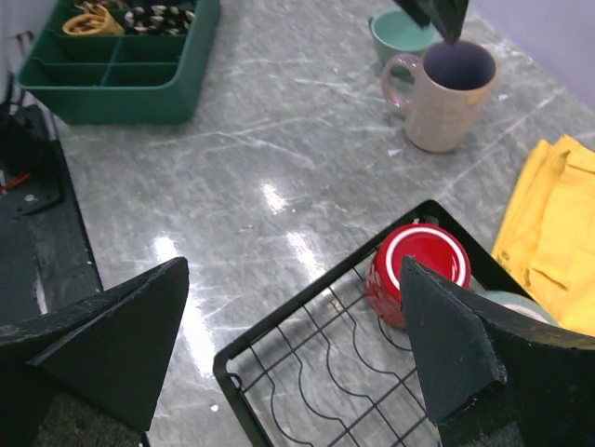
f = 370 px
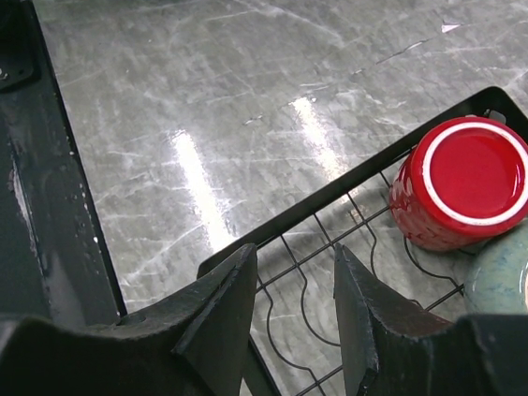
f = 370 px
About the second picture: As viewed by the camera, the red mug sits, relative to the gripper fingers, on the right.
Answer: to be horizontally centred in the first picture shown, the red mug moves left.
